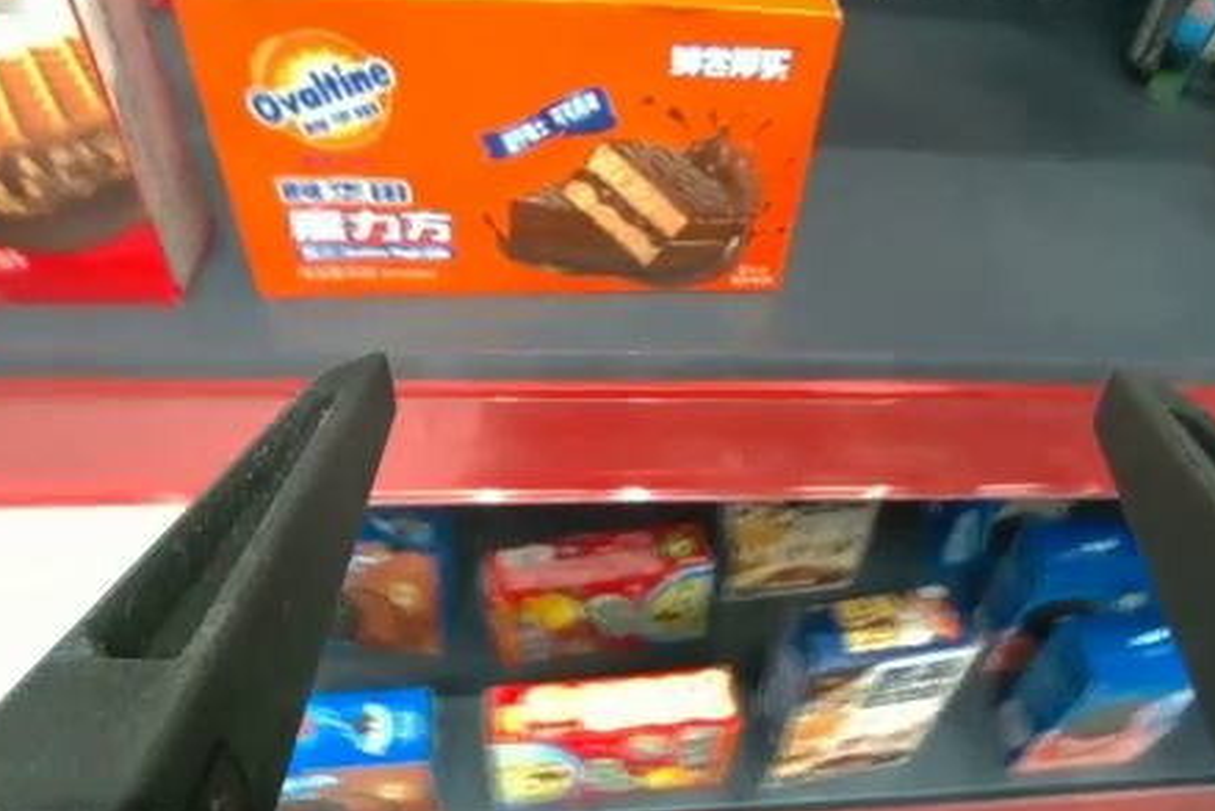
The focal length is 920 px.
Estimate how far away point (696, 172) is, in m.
0.269
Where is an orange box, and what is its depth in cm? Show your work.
Position in the image: (516, 114)
Endpoints: (204, 115), (816, 122)
Apparent span = sqrt((816 - 204)**2 + (122 - 115)**2) = 612 px
True span ~ 16.5 cm
Depth = focal length * true span / apparent span = 920 * 16.5 / 612 = 24.8 cm
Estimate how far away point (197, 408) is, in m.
0.261
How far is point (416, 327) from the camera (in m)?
0.278
